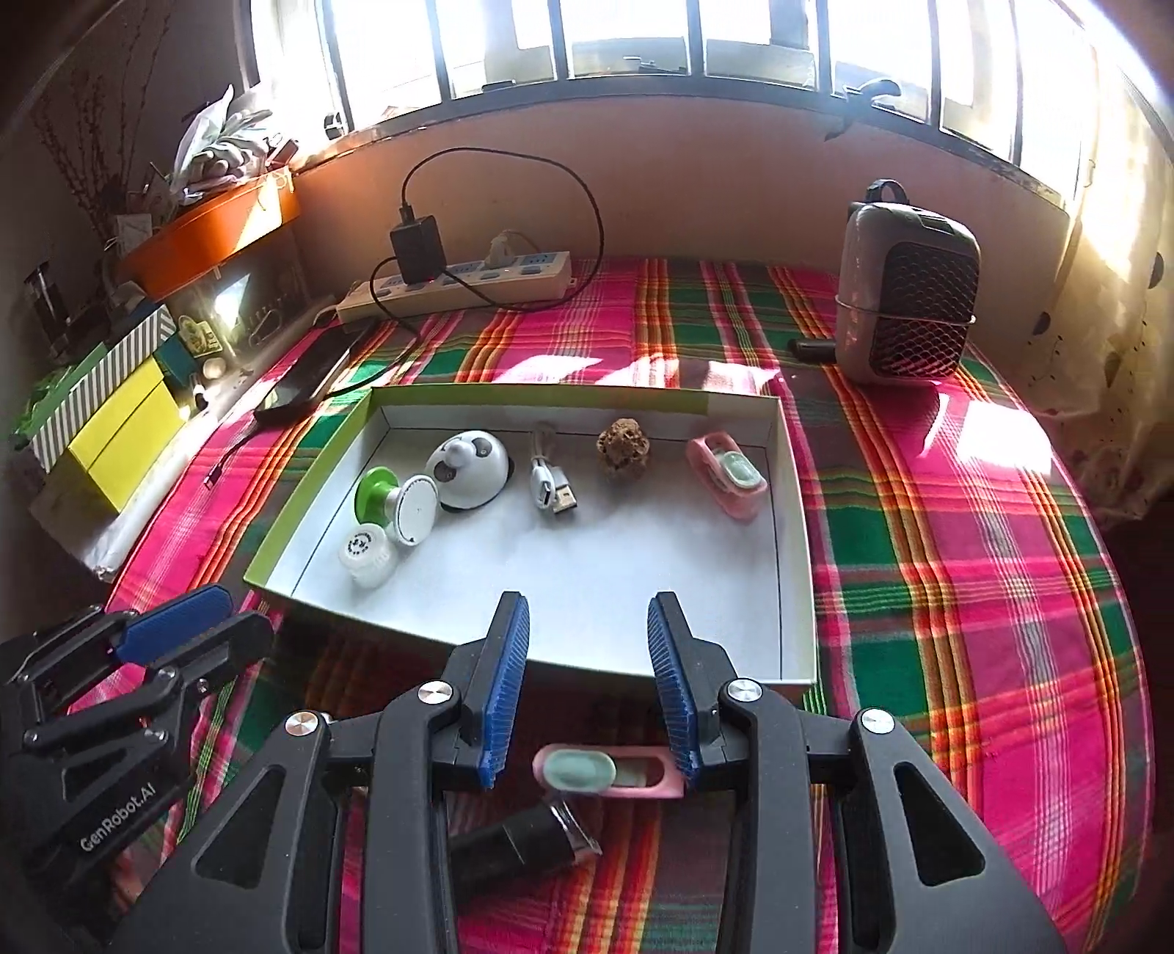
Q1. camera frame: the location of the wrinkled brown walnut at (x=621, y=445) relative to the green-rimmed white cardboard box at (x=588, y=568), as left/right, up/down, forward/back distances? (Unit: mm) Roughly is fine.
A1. right by 15 millimetres / up by 55 millimetres / forward by 12 millimetres

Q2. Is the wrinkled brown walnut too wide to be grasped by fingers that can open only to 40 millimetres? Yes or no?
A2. no

